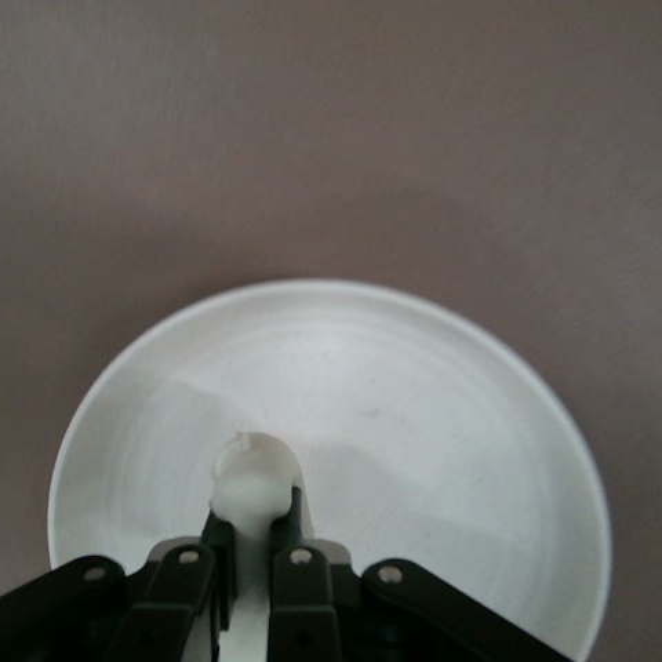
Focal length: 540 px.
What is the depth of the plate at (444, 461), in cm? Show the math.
True size ≈ 17.9 cm
Opposite edges: (83, 402), (603, 495)
Size in pixels = √((603 - 83)² + (495 - 402)²) = 528 px
Distance = focal length · true size / size in pixels = 540 · 17.9 / 528 = 18.3 cm
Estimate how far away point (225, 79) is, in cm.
18.8
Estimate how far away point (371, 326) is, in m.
0.185
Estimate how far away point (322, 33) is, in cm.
18.1
